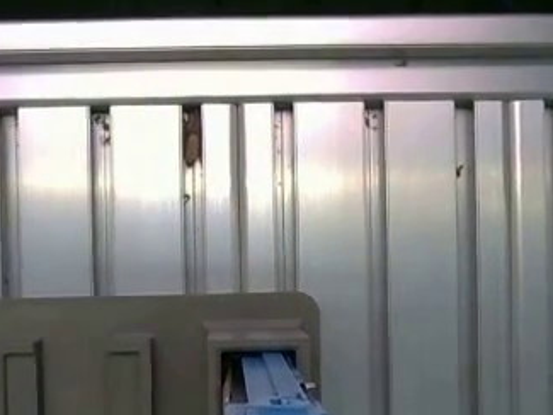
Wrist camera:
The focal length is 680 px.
[request] Estimate the real-world distance between the point at (106, 179) and the point at (51, 373).
[reply] 3.4 in or so.
[request] From the camera, how far is the point at (254, 255)?
[reply] About 11.6 in.
[request] Where along the depth axis is the point at (51, 373), counting from the camera?
[reply] I'd estimate 10.8 in.
[request] In this picture, how far from the camera is the point at (303, 106)?
[reply] I'd say 11.9 in.
[request] How far from the point at (303, 106) is the point at (104, 126)?
[reply] Roughly 3.5 in in a straight line.
[request] What is the Euclidean distance between the point at (387, 298) and the point at (414, 320)?
[reply] The distance is about 0.6 in.
